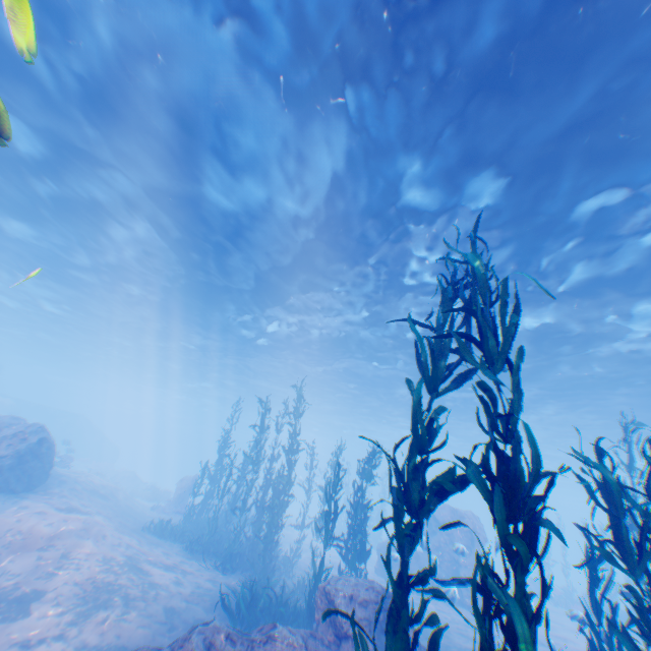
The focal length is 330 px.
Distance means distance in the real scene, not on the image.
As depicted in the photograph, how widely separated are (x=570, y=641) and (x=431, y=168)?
827 inches

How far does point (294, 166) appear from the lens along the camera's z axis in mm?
10867

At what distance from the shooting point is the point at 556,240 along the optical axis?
11.3 m

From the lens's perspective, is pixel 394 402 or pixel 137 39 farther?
pixel 394 402

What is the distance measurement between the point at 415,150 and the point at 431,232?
335cm

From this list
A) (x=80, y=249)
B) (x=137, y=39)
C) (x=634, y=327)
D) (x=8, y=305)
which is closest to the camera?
(x=137, y=39)

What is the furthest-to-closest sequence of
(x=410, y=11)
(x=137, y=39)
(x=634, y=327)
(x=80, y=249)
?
(x=80, y=249)
(x=634, y=327)
(x=137, y=39)
(x=410, y=11)

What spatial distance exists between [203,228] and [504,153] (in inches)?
467

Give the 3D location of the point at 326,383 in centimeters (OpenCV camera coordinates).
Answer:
(5, 559, 3111)

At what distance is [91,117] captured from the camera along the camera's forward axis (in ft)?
35.6

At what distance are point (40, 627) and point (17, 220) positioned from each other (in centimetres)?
1862

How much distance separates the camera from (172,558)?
1255 cm

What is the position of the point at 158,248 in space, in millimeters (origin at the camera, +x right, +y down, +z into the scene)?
(-8659, -3974, 16844)

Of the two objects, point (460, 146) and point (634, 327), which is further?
point (634, 327)

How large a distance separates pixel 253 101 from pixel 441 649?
17.5 metres

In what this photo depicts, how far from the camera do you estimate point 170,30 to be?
321 inches

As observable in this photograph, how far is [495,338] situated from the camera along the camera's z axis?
461 centimetres

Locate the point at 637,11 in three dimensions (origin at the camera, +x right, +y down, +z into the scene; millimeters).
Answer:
(6016, -6056, 6281)

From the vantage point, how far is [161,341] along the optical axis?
30.1 metres

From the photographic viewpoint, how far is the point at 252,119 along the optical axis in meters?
9.75

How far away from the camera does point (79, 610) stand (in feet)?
26.4

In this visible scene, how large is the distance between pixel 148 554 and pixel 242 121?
1520cm

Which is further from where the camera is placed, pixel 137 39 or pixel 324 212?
pixel 324 212
